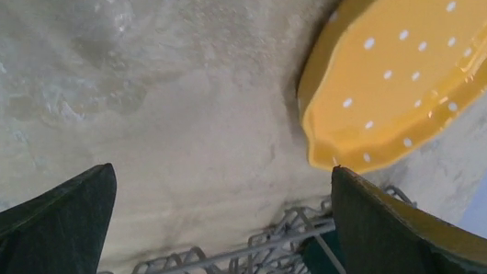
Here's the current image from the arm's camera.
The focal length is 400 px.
(1) Which way to the yellow plate at <432, 20> from the tool tip, left or right?
Solution: right
(2) Along the direction of approach, how far does the yellow plate at <432, 20> lie ahead of the tips (centimetres)? Roughly is fine.
Solution: 12
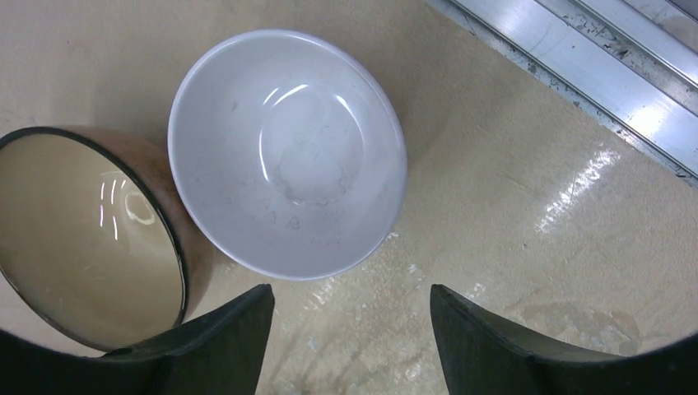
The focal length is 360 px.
(3) Which way to the small bowl at <286, 143> from the tool tip, left or right?
Solution: left
(4) Along the direction of approach, how far does the small bowl at <286, 143> lie ahead of the tips (centimetres)? Roughly is fine.
Solution: 8
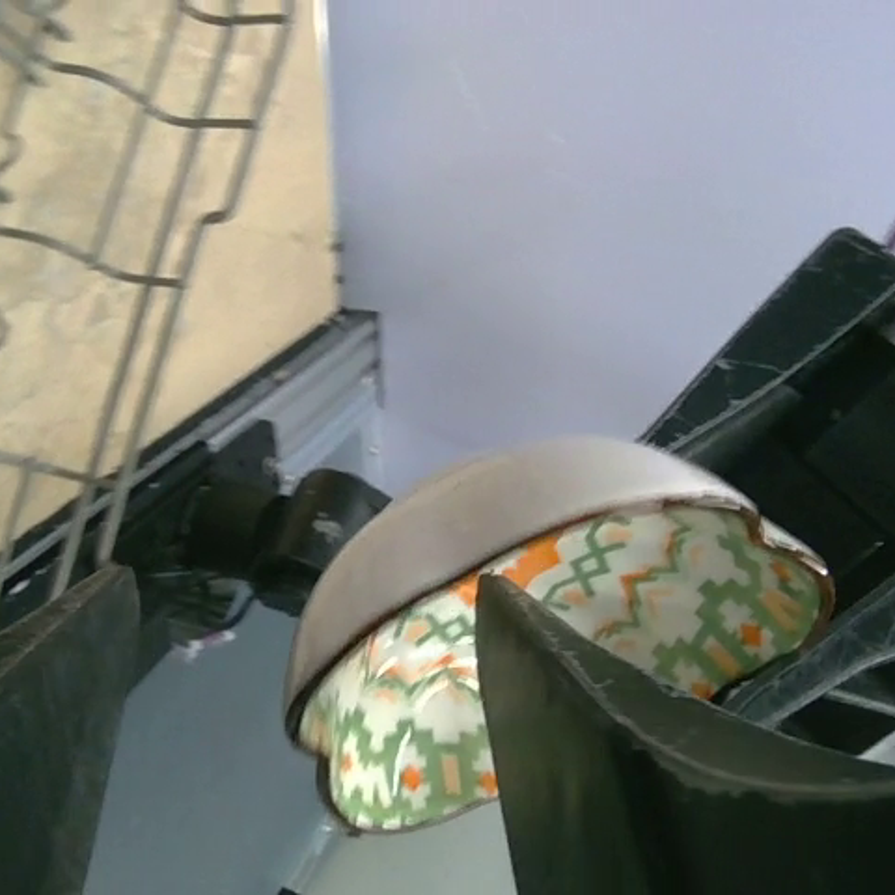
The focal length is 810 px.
(5) Which way to the small bowl at <588, 517> from the tool tip, left or right?
Solution: right
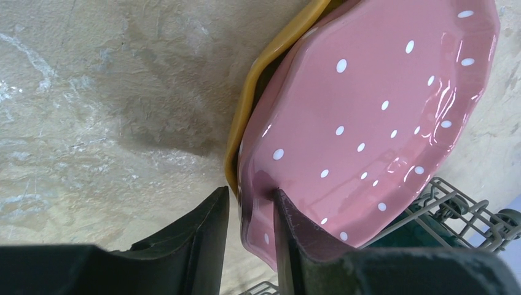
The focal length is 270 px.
(6) Which way to the pink white-dotted plate at <373, 92> from the tool tip, left or right?
Solution: right
